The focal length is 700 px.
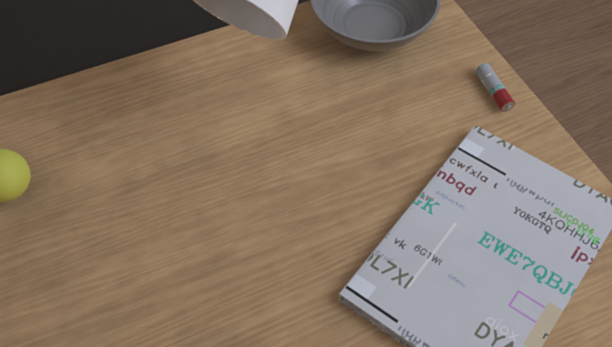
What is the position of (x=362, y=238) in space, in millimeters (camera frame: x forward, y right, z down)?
(557, 45, 52)

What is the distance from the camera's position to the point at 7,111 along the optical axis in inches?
24.97

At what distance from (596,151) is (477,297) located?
1.164m

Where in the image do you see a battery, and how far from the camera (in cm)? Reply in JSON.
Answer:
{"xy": [494, 87], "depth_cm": 63.2}

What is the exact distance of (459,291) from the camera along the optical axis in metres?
0.517

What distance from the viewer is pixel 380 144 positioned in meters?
0.611

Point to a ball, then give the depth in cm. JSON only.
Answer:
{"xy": [1, 175], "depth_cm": 54.8}

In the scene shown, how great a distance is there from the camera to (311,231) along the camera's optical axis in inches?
22.09

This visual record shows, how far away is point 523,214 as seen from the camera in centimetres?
55.6

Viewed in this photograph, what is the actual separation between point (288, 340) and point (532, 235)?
0.677 ft

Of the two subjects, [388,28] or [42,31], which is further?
[42,31]

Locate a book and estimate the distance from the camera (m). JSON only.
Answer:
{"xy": [484, 262], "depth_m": 0.531}

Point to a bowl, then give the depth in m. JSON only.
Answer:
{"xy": [375, 2], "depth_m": 0.710}

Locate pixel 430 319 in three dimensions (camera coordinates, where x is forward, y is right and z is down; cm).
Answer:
(50.5, 9.0, 10.5)

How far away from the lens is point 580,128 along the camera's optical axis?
158.4cm

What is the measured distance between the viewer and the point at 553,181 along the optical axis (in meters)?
0.574

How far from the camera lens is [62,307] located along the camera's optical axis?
0.525 m

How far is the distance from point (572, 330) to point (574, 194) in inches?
4.51

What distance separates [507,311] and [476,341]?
34mm
